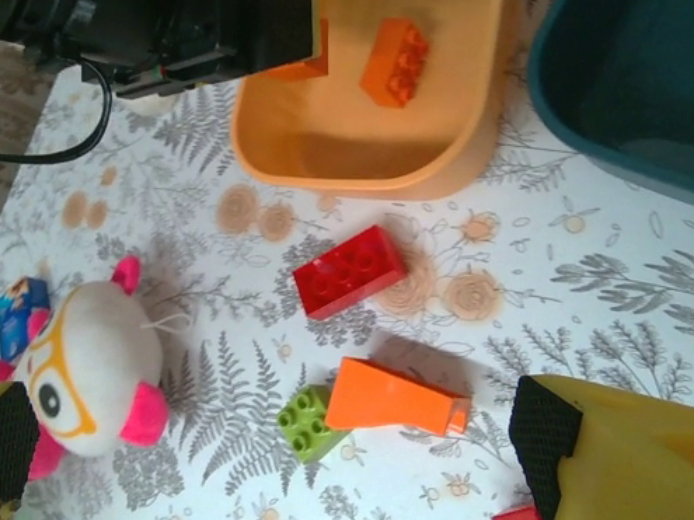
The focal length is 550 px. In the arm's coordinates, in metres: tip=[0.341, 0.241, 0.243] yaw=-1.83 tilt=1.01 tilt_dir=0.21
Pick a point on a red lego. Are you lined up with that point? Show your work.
Red lego: pixel (365, 265)
Where the gripper would land, going straight down: (548, 419)
Error right in the picture ≈ -0.079 m
Error up in the picture ≈ 0.087 m
Picture right, in the arm's axes = (cos(yaw), sin(yaw)) = (cos(-1.83), sin(-1.83)) = (-0.256, -0.967)
Picture up, in the arm's axes = (-sin(yaw), cos(yaw)) = (0.967, -0.256)
Move = error right × picture right + error up × picture up = -0.079 × (-0.256, -0.967) + 0.087 × (0.967, -0.256) = (0.104, 0.054) m
Goal = tip + move = (0.341, 0.241) + (0.104, 0.054) = (0.445, 0.295) m
Distance to move = √(0.104² + 0.054²) = 0.117 m
Lined up (within 0.02 m)? 0.117 ≥ 0.02, so no
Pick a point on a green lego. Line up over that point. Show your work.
Green lego: pixel (302, 419)
Where the gripper would land, going straight down: (548, 419)
Error right in the picture ≈ -0.128 m
Error up in the picture ≈ 0.004 m
Picture right, in the arm's axes = (cos(yaw), sin(yaw)) = (cos(-1.83), sin(-1.83)) = (-0.256, -0.967)
Picture up, in the arm's axes = (-sin(yaw), cos(yaw)) = (0.967, -0.256)
Move = error right × picture right + error up × picture up = -0.128 × (-0.256, -0.967) + 0.004 × (0.967, -0.256) = (0.037, 0.123) m
Goal = tip + move = (0.341, 0.241) + (0.037, 0.123) = (0.378, 0.364) m
Distance to move = √(0.037² + 0.123²) = 0.128 m
Already lined up (within 0.02 m)? 0.128 ≥ 0.02, so no
